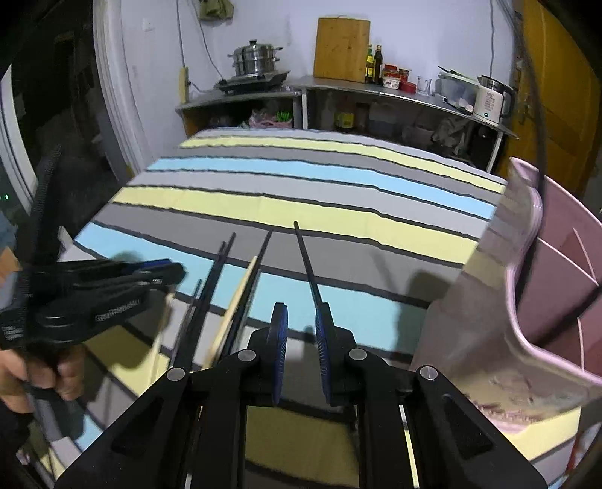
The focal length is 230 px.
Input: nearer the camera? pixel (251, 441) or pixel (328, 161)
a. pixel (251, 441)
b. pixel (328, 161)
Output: a. pixel (251, 441)
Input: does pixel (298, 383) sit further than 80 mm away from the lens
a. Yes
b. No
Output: a. Yes
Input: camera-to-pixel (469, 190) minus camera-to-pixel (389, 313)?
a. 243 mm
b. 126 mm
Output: b. 126 mm
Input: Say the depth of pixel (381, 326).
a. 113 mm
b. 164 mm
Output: b. 164 mm
